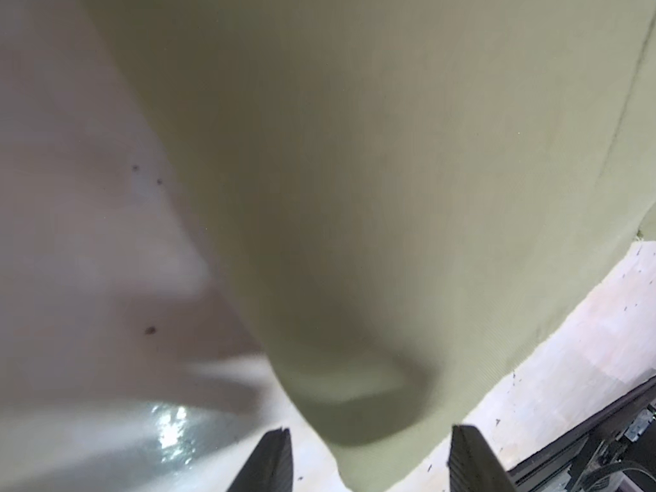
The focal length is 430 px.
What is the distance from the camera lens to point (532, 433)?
24.2 cm

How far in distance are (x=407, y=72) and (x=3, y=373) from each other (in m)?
0.071

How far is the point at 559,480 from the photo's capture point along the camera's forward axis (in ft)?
1.106

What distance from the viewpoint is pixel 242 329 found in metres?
0.086

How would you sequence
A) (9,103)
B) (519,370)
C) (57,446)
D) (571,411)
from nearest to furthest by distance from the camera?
1. (9,103)
2. (57,446)
3. (519,370)
4. (571,411)

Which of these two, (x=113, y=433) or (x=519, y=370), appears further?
(x=519, y=370)

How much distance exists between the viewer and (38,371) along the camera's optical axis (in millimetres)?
68

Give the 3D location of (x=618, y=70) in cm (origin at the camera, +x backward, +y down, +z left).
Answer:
(-8.3, -3.5, -6.1)

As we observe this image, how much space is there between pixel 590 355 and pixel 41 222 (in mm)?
263

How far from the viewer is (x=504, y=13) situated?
0.063 metres

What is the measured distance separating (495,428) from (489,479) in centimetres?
13.9

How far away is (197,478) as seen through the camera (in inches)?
3.95

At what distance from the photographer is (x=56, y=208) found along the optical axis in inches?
2.30

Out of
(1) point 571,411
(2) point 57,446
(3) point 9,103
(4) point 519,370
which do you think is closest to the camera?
(3) point 9,103

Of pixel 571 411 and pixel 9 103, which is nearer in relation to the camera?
pixel 9 103

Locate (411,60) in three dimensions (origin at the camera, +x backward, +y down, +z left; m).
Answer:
(-0.061, -0.026, -0.013)

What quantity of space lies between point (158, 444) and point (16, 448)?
0.023m

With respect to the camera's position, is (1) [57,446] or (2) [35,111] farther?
(1) [57,446]

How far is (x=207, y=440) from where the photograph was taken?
9.6 centimetres

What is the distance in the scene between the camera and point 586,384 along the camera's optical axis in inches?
10.44

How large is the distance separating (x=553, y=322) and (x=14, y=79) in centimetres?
14.5

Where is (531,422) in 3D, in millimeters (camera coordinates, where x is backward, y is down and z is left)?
(-230, 89, -111)

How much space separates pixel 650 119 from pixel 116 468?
0.141 metres
